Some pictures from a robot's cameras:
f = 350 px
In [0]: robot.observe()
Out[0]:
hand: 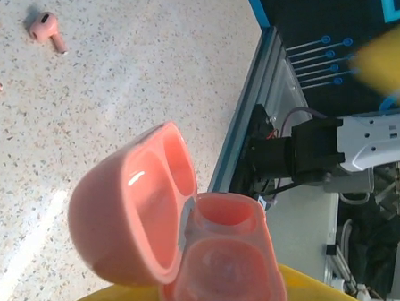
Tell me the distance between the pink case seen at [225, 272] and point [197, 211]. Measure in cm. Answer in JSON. {"answer_cm": 2.1}
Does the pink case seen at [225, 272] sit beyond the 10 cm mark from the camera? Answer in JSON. {"answer": false}
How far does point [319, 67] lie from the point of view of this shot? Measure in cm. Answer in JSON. {"answer_cm": 74.7}
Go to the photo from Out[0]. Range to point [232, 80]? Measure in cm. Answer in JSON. {"answer_cm": 52.7}
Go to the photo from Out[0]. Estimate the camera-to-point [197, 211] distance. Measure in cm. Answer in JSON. {"answer_cm": 8.0}
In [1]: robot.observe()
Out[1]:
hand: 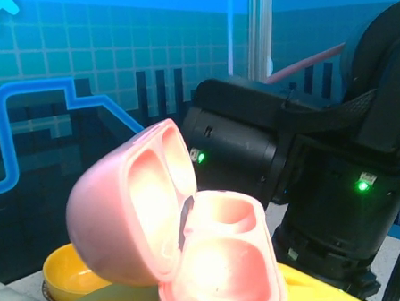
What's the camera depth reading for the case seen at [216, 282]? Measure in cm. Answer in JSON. {"answer_cm": 6.1}
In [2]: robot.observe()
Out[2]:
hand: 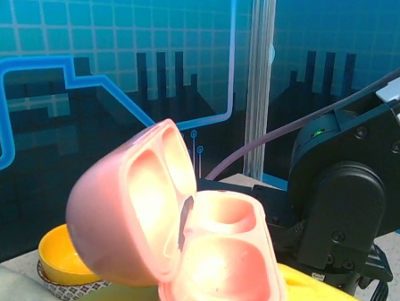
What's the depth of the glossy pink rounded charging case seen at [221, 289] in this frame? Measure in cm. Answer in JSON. {"answer_cm": 5.9}
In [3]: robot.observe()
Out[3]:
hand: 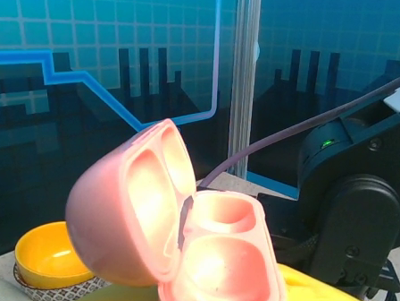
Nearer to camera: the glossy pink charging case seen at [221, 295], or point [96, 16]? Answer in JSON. {"answer": "glossy pink charging case seen at [221, 295]"}
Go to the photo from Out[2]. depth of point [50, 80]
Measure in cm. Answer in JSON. {"answer_cm": 52.5}
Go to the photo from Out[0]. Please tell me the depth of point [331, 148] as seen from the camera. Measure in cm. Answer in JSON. {"answer_cm": 44.9}
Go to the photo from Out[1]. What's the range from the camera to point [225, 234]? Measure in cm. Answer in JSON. {"answer_cm": 7.2}
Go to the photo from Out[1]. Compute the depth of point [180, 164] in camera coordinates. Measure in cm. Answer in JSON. {"answer_cm": 9.2}
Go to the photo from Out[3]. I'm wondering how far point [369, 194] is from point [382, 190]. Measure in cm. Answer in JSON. {"answer_cm": 0.5}
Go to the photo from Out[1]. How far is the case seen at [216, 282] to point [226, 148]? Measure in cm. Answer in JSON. {"answer_cm": 12.4}
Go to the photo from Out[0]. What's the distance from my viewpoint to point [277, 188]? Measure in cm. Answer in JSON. {"answer_cm": 57.1}
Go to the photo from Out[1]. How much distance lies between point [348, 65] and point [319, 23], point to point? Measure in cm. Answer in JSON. {"answer_cm": 60.9}
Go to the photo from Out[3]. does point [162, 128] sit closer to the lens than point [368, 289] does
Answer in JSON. {"answer": true}
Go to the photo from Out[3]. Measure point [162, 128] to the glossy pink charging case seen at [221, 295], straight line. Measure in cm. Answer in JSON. {"answer_cm": 4.1}
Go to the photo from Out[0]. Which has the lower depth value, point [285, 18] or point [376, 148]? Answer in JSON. {"answer": "point [376, 148]"}
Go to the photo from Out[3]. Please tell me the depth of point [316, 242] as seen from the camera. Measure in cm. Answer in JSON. {"answer_cm": 16.4}
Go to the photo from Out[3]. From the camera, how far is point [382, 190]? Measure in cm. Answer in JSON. {"answer_cm": 14.5}
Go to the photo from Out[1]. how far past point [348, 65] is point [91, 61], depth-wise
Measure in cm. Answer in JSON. {"answer_cm": 40.5}
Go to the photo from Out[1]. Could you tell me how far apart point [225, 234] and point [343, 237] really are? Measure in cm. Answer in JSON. {"answer_cm": 12.6}
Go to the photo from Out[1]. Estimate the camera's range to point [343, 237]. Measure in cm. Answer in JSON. {"answer_cm": 17.4}
